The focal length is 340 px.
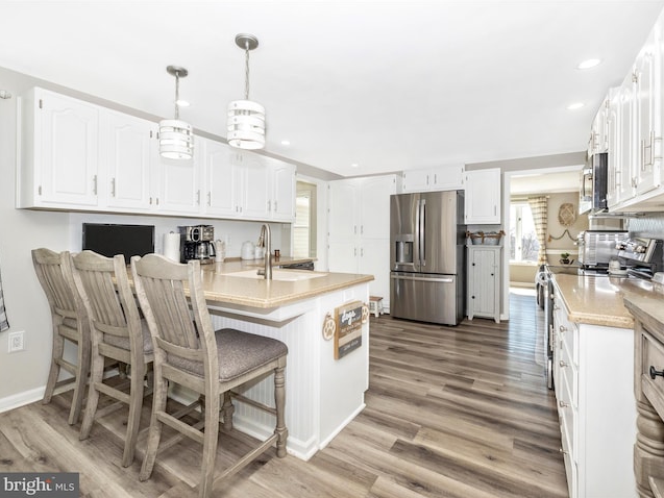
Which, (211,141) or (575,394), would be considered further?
(211,141)

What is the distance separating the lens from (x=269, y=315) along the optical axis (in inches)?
63.3

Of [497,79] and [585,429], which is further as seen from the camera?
[497,79]

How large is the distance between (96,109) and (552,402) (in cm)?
398

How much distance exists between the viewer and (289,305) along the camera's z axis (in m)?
1.66

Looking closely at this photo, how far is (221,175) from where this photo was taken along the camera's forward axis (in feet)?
11.5

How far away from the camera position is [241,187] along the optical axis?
12.2ft

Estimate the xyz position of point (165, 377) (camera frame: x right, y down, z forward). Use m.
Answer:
(-0.82, 0.63, 1.66)

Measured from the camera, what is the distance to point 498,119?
3.30 m

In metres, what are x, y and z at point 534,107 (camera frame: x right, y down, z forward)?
(1.80, -1.26, 3.02)

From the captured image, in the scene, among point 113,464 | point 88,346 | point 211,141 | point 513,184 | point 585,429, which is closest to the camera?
point 585,429

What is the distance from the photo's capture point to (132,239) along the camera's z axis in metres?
2.99

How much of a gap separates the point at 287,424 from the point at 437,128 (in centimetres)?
312

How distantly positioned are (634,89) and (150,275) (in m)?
2.49

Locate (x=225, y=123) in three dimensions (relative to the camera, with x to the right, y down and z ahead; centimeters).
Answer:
(-109, -129, 346)

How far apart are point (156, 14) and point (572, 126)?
12.5 feet

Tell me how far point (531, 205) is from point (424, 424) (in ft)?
24.9

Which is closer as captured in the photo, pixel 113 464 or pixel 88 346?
pixel 113 464

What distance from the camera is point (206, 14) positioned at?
178 centimetres

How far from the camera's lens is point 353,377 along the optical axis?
87.9 inches

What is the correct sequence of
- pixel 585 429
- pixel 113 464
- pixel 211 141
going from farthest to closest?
pixel 211 141 → pixel 113 464 → pixel 585 429

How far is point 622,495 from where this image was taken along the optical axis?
1.24 m

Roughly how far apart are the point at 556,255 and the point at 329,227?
18.3 ft
